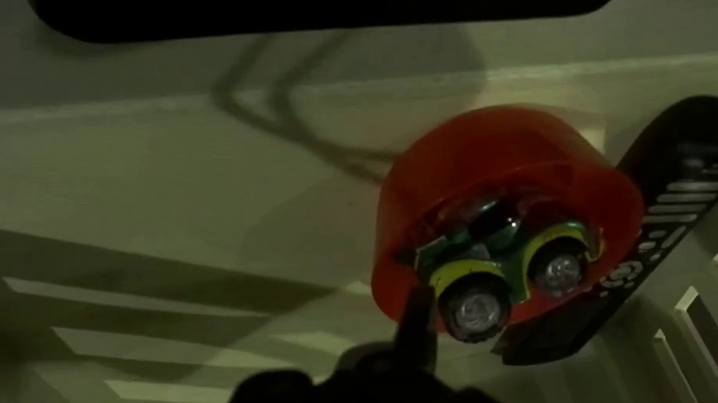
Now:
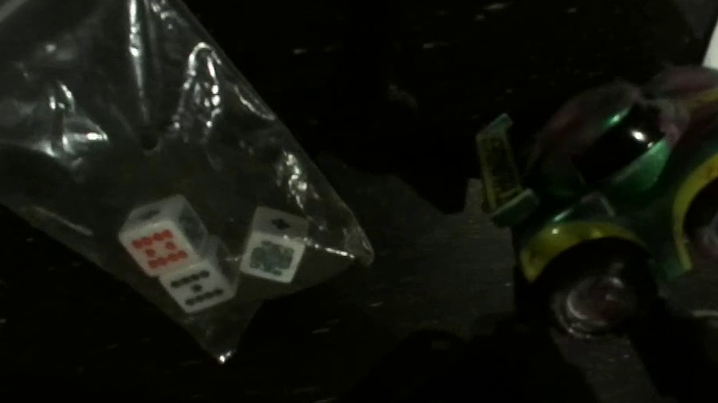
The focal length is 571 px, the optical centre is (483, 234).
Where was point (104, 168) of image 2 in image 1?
out of view
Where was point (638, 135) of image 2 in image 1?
moved
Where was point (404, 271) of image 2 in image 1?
out of view
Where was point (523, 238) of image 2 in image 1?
moved
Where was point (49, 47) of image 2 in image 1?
out of view
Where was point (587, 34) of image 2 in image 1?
out of view
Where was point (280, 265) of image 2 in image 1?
out of view
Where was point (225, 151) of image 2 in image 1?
out of view
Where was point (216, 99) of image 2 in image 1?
out of view
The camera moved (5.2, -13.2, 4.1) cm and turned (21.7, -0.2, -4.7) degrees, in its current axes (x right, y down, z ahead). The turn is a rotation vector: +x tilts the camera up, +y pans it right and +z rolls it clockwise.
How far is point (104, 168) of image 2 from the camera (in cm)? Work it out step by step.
In image 1: out of view, so can't triangulate
Depth by eye: about 15.4 cm
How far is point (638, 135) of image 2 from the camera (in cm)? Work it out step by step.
In image 1: it moved, so can't triangulate
Depth by eye: about 12.8 cm
